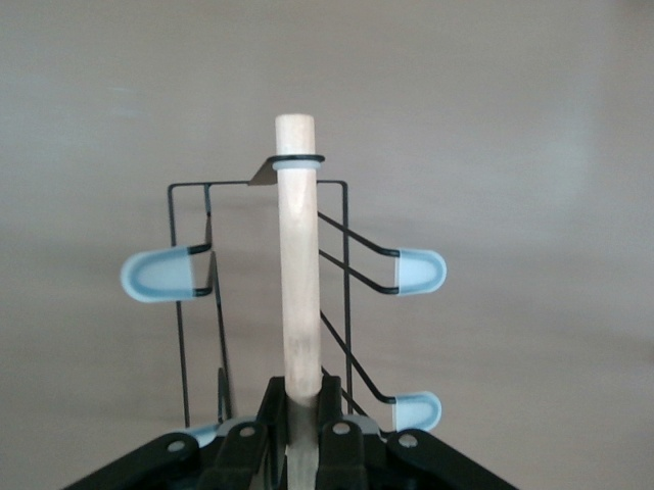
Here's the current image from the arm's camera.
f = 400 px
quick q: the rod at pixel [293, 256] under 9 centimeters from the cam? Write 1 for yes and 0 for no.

0

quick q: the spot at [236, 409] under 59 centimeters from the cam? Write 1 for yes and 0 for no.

1

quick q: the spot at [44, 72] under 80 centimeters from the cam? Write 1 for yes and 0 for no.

1

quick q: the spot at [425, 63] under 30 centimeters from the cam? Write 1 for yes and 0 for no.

0

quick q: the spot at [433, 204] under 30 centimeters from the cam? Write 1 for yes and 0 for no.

0

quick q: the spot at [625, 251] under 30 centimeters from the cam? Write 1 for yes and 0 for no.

0

